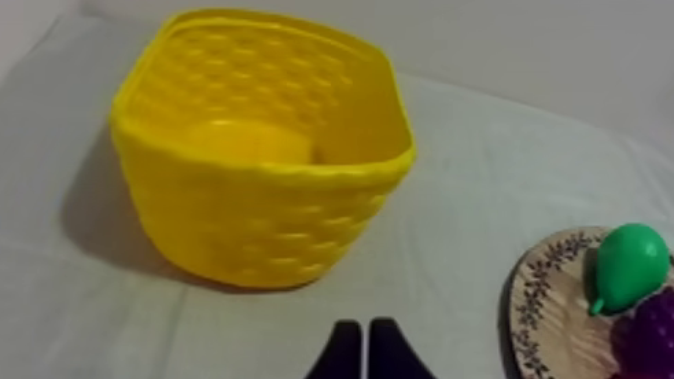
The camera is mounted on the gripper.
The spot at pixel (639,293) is 3.0cm above the table.
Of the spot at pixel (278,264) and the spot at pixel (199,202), the spot at pixel (278,264) is lower.
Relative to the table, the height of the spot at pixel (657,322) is 4.2cm.
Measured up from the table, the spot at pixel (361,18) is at 5.6cm.
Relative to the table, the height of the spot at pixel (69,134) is 0.0cm.
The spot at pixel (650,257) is 5.6cm above the table.
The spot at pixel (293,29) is 10.2cm above the table.
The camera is 28.0cm above the table.
